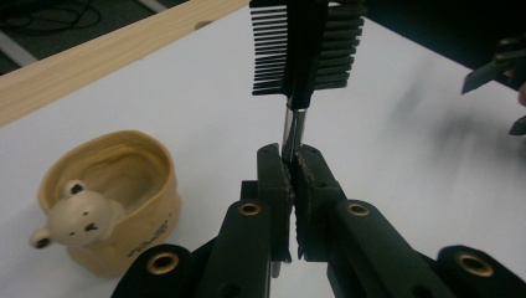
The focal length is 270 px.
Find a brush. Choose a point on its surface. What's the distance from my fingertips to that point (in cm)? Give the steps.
Where the fingertips would meet: pixel (286, 167), depth ≈ 11.4 cm
Brush: pixel (308, 30), depth ≈ 7.4 cm
Forward = object depth − fingertip depth = 7.4 − 11.4 = -4.0 cm
Right of the fingertips ≈ 0.3 cm
Down from the fingertips ≈ -4.0 cm
Total distance = √(forward² + right² + down²) = √((-4.0)² + 0.3² + (-4.0)²) = 5.7 cm
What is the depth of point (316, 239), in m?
0.081
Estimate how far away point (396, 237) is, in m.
0.062
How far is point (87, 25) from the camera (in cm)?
145.0
